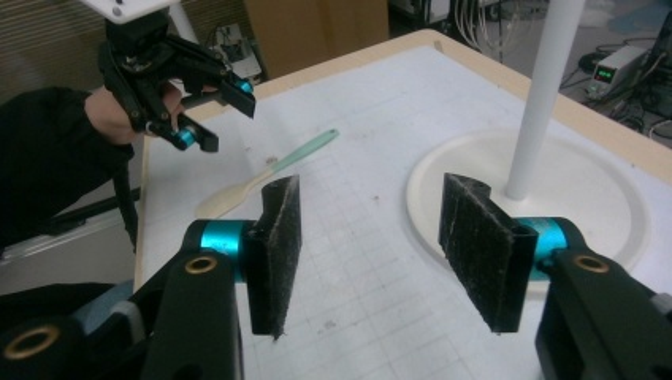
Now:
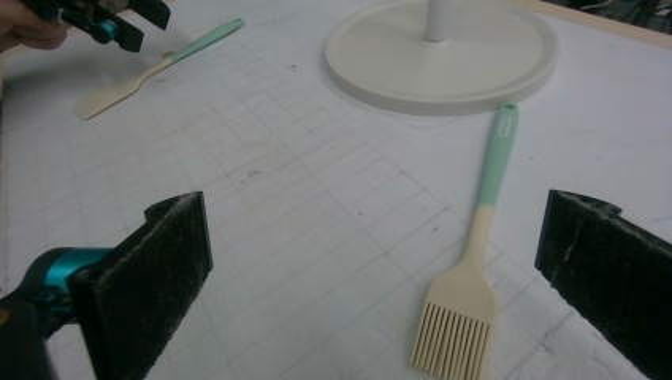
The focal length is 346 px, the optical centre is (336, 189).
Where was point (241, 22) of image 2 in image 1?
[335, 133]
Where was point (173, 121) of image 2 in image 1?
hidden
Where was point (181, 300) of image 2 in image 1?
on the gripper
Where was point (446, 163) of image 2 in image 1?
[504, 359]
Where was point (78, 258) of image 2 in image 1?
on the gripper
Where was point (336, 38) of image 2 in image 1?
[419, 175]
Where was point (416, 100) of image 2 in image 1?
hidden
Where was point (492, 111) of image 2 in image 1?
hidden
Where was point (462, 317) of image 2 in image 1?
out of view
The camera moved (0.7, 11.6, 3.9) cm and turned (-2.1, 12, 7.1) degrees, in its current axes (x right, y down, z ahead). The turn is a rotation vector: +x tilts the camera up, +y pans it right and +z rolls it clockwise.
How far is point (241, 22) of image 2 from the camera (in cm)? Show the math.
In image 1: (335, 133)
Lens distortion: small
With the camera's turn undone = (335, 133) rotated by (2.1, -12, -7.1) degrees = (253, 123)
Shift in y = 123 - 22 = 101 px
Pixels from centre = 123 - 189 = -66 px
Depth = (focal length · move down - pixels from centre · move ahead) / shift = (346 · 11.6 - (-66) · 3.9) / 101 = (4013.6 - (-257.4)) / 101 = 4271 / 101 = 42.3 cm
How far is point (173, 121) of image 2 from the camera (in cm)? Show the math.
In image 1: hidden, so can't triangulate
Estimated depth ≈ 29.7 cm
